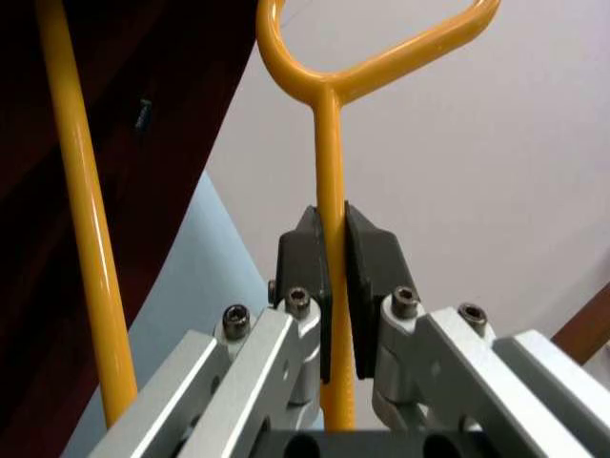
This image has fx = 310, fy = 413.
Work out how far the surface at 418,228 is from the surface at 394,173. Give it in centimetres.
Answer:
10.7 cm
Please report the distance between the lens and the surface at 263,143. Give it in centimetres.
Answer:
68.1 cm
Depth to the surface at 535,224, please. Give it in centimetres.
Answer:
69.2 cm
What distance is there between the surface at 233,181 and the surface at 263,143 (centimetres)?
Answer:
9.0 cm
